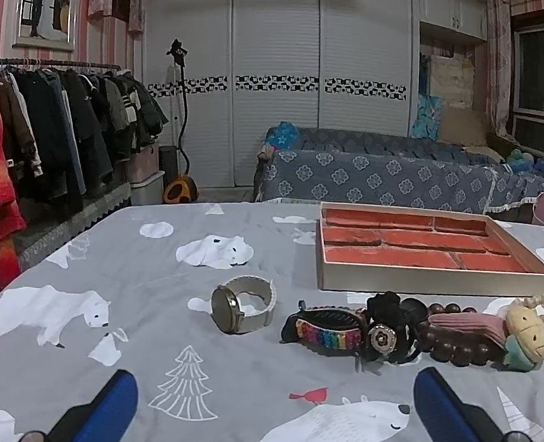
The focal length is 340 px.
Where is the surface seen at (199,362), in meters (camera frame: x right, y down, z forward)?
(-0.062, 0.117, 0.260)

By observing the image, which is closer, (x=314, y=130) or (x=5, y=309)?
(x=5, y=309)

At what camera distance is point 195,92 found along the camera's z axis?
3.44 meters

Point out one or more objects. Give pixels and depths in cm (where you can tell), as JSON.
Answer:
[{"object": "bedspread", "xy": [142, 349], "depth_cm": 27.0}, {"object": "watch", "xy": [243, 304]}, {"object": "tray", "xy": [431, 255], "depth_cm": 45.7}, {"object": "rainbow bracelet", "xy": [321, 331]}]

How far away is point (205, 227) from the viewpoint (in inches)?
21.65

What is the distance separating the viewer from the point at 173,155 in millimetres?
3286

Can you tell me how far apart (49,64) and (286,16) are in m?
2.48

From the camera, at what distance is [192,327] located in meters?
0.30

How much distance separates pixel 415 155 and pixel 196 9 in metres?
2.74

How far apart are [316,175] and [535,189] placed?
1.39 meters

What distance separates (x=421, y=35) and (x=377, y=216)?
3799 mm

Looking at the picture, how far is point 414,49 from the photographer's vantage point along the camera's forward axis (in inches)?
123.47

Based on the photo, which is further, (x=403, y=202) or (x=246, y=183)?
(x=246, y=183)

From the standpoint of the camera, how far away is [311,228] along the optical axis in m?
0.56

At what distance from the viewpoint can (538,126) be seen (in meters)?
2.49

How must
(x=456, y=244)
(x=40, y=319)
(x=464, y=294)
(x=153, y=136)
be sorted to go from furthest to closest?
(x=153, y=136), (x=456, y=244), (x=464, y=294), (x=40, y=319)

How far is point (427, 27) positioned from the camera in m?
3.08

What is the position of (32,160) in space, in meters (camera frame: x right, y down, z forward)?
(-1.053, -0.311, 1.201)
